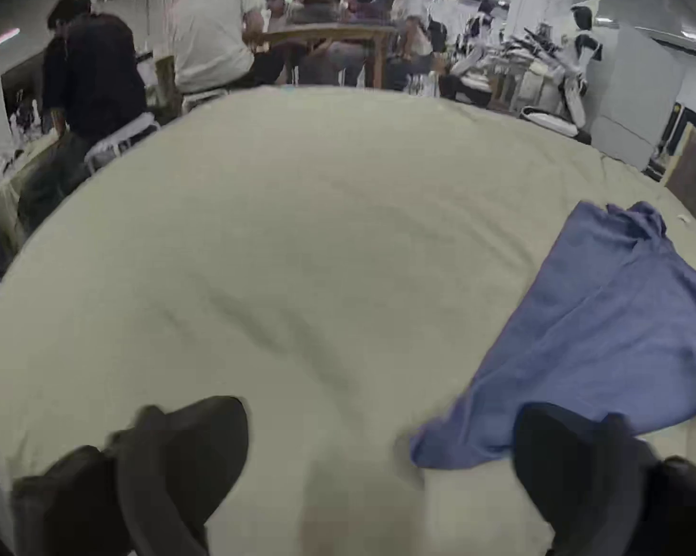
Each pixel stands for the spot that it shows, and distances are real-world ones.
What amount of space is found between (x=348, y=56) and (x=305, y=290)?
7.567 feet

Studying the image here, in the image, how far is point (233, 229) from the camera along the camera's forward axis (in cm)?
26.1

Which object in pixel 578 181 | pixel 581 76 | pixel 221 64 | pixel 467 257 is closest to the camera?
pixel 467 257

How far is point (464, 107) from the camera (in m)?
0.695

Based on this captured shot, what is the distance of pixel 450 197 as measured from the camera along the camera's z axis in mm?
304

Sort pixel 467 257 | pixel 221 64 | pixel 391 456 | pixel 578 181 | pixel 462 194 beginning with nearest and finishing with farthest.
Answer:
1. pixel 391 456
2. pixel 467 257
3. pixel 462 194
4. pixel 578 181
5. pixel 221 64

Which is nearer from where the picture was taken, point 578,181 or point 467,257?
point 467,257

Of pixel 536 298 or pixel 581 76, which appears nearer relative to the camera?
pixel 536 298

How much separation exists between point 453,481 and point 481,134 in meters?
0.638

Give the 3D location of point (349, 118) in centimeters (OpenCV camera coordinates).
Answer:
(-0.4, -34.4, 52.0)

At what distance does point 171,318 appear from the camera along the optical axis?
189 millimetres

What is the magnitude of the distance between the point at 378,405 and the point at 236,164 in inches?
14.94

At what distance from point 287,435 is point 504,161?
51.4cm

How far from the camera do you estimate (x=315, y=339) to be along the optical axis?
0.180 m

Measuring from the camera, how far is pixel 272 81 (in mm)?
1332

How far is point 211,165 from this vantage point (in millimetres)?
371

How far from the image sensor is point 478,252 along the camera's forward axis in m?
0.239

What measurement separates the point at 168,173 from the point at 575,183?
2.437 ft

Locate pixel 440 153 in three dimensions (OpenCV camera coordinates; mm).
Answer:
(149, -210, 402)

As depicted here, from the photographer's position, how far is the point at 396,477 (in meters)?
0.121

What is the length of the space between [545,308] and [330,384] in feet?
0.611

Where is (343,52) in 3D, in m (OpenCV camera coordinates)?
(-0.094, -1.802, 1.679)

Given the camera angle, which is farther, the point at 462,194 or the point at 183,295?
the point at 462,194
